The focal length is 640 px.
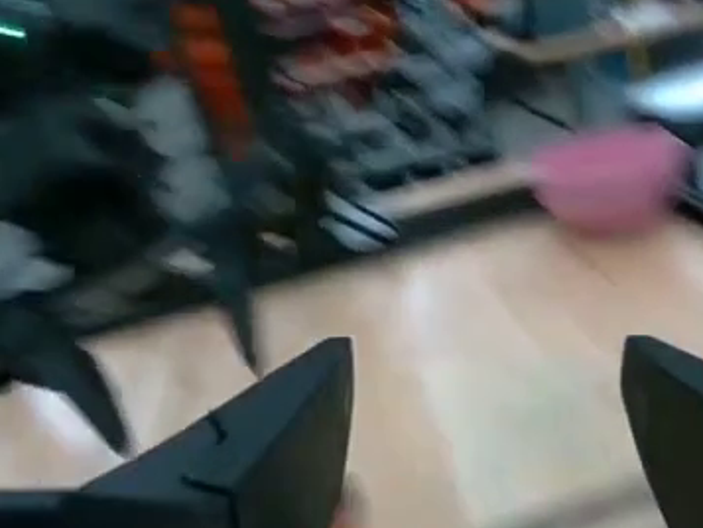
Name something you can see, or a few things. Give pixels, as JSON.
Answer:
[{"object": "pink bowl", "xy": [609, 180]}]

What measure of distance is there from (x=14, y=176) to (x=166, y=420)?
0.29 meters

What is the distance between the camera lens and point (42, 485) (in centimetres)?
49.9

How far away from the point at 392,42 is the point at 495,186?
1519 mm

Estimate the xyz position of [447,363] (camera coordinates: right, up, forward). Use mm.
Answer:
(76, -77, 491)

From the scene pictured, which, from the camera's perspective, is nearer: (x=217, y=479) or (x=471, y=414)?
(x=217, y=479)

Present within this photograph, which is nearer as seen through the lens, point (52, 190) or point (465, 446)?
point (52, 190)

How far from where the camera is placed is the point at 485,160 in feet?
7.58

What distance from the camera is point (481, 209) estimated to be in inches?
28.11

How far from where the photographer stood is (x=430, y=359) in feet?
1.65

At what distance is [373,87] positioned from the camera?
87.36 inches

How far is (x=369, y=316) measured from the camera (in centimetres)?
59.4

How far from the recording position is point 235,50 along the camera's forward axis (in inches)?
23.68

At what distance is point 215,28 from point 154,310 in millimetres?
297

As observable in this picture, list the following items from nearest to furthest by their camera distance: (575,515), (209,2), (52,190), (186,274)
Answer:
(575,515), (52,190), (209,2), (186,274)

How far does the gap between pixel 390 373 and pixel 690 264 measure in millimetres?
274

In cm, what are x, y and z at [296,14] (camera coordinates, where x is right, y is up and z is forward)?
(-17.7, 82.8, 213.2)

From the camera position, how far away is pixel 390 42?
2.14 metres
